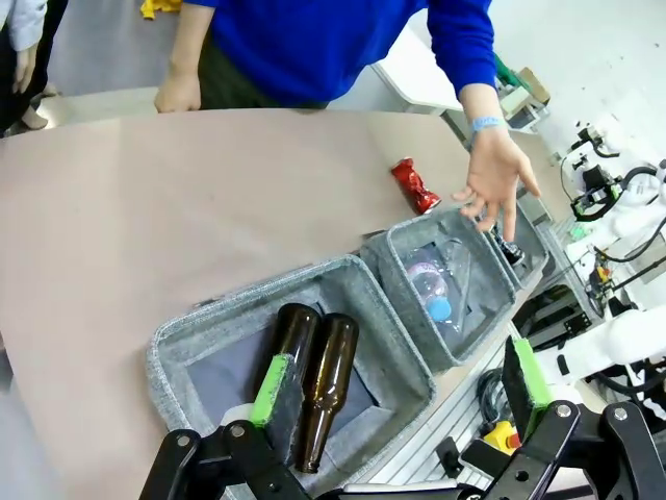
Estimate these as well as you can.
### Where along the depth axis is the spot at [196, 402], counting from the camera?
a. 0.243 m
b. 0.356 m
c. 0.165 m
d. 0.523 m
b.

### Give me the direct distance from the spot at [71, 127] to the spot at [196, 402].
a. 0.196 m
b. 0.405 m
c. 0.095 m
b.

### Report the depth value at the spot at [133, 69].
a. 1.658 m
b. 0.967 m
a.

### Please determine how far apart the spot at [363, 375] and the spot at [176, 223] are.
a. 0.212 m
b. 0.319 m
b.

